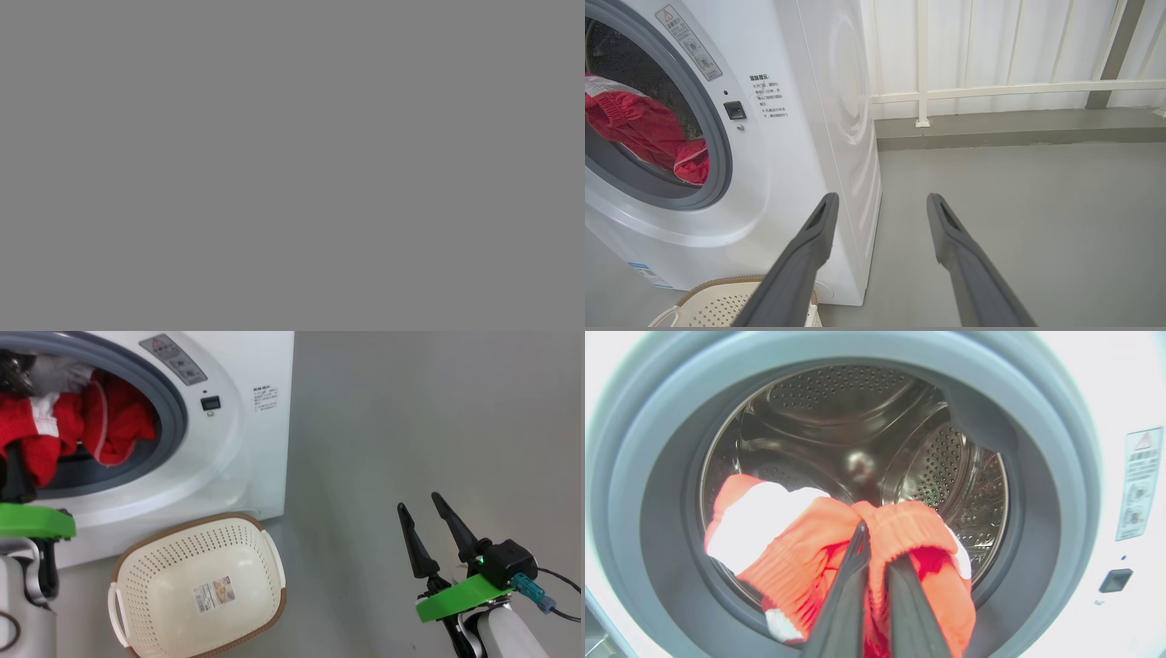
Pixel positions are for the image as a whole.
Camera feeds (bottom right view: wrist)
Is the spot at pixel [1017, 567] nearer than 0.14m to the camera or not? no
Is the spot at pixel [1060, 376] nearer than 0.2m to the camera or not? yes
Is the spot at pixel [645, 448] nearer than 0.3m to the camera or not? yes
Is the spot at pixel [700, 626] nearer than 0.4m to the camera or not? yes
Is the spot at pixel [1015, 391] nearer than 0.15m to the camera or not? yes
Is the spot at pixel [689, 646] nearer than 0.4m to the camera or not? yes
